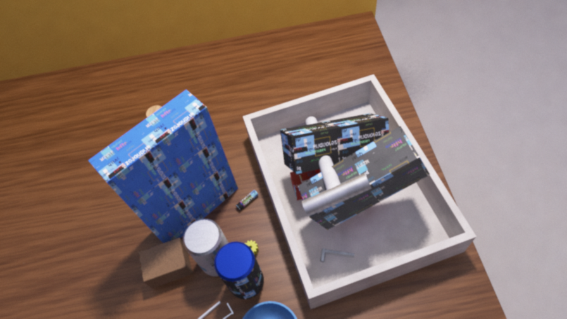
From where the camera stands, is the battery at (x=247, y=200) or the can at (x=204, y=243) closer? The can.
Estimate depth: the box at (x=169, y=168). 674mm.
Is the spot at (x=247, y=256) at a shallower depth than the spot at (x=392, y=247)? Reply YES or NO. YES.
